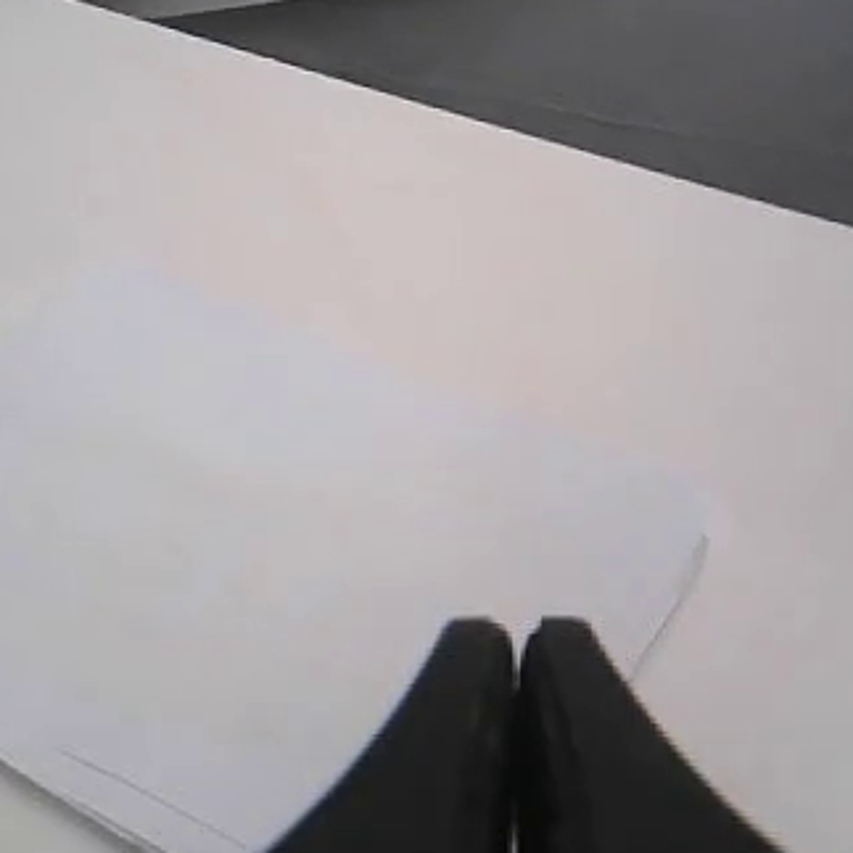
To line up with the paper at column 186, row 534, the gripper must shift left.
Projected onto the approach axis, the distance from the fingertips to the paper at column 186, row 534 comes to 13.6in.
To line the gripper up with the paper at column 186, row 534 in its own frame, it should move 4.5in left and 5.5in down.
